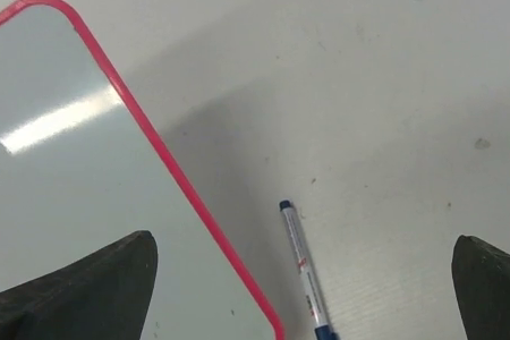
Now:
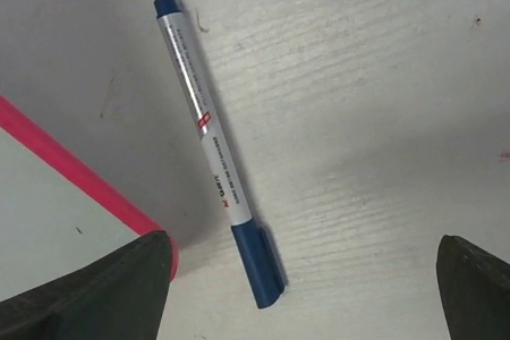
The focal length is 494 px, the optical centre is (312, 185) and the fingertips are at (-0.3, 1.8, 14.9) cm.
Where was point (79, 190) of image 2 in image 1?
[240, 283]
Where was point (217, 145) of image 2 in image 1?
[309, 277]
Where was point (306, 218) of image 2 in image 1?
[362, 324]
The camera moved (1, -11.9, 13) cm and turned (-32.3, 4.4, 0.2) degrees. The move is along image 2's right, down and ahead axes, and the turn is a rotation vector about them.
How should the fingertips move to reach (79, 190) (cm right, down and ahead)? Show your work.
Same point in image 1: (240, 283)
Lens distortion: small
With the camera's turn undone = (240, 283) rotated by (32.3, -4.4, -0.2) degrees = (195, -6)
Disparity in y = -6 - 190 = -196 px
Pixels from centre = -6 - 185 = -191 px
Depth = (focal length * move down - pixels from centre * move ahead) / disparity = (494 * (-11.9) - (-191) * 13) / (-196) = (-5878.6 - (-2483)) / (-196) = -3395.6 / (-196) = 17.3 cm
Right of the camera = (x - centre x) * depth / focal length = (79 - 312) * 17.3 / 494 = -8.2 cm
Down from the camera = (y - centre y) * depth / focal length = (190 - 185) * 17.3 / 494 = 0.2 cm
From the fingertips = (right, down, depth) - fingertips = (-8.2, 0.2, 17.3) - (-0.3, 1.8, 14.9) = (-7.9, -1.6, 2.4) cm
Between the fingers? no
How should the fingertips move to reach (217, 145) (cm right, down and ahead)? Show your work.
Same point in image 1: (309, 277)
Lens distortion: small
With the camera's turn undone = (309, 277) rotated by (32.3, -4.4, -0.2) degrees = (268, -12)
Disparity in y = -12 - 145 = -157 px
Pixels from centre = -12 - 185 = -197 px
Depth = (focal length * move down - pixels from centre * move ahead) / disparity = (494 * (-11.9) - (-197) * 13) / (-157) = (-5878.6 - (-2561)) / (-157) = -3317.6 / (-157) = 21.1 cm
Right of the camera = (x - centre x) * depth / focal length = (217 - 312) * 21.1 / 494 = -4.1 cm
Down from the camera = (y - centre y) * depth / focal length = (145 - 185) * 21.1 / 494 = -1.7 cm
From the fingertips = (right, down, depth) - fingertips = (-4.1, -1.7, 21.1) - (-0.3, 1.8, 14.9) = (-3.8, -3.5, 6.2) cm
Between the fingers? no
